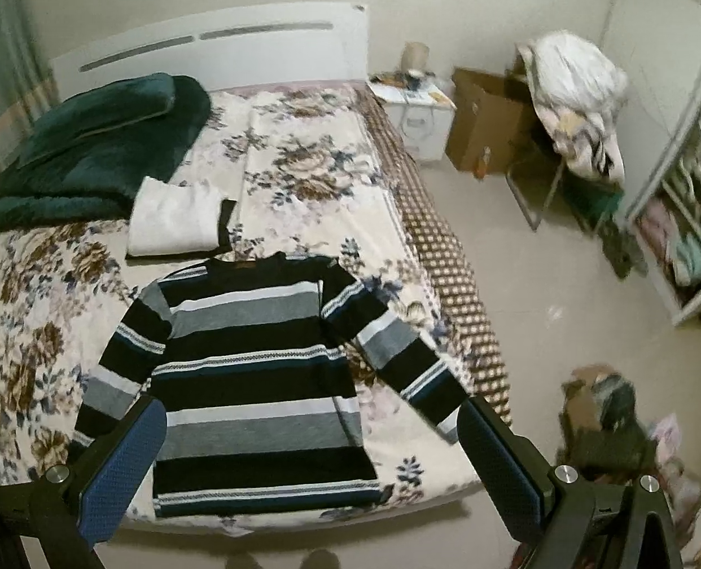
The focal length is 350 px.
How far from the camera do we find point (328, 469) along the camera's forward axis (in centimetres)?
58.2

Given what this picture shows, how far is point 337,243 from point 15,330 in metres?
0.969

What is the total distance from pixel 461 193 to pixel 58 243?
188.7 cm

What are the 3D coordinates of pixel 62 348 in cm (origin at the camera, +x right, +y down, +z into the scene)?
(-71.3, 15.7, 65.0)

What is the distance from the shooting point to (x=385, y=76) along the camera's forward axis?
1.752 m

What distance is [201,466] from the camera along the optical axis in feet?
1.817

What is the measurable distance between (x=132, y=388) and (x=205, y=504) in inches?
11.53

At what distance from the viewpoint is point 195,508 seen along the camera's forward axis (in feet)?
1.667

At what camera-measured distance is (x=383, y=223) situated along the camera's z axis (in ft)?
3.174

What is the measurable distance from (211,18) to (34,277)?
4.806 feet

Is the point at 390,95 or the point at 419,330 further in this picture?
the point at 390,95

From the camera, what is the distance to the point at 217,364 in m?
0.674

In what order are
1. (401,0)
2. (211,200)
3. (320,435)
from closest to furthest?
(320,435) → (211,200) → (401,0)

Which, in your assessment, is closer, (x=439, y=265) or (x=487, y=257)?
(x=439, y=265)

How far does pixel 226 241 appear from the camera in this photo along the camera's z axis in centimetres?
87.8

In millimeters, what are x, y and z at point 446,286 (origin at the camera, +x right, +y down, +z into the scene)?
(237, 5, 845)

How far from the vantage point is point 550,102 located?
1338mm

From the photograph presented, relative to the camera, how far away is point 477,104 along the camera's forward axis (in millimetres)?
1653

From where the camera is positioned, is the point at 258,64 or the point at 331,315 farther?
the point at 258,64

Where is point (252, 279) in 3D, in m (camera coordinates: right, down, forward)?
(-0.233, -0.013, 0.821)

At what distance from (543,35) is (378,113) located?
1411 mm

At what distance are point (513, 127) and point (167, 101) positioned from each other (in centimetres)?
173.2

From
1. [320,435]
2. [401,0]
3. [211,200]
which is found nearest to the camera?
[320,435]
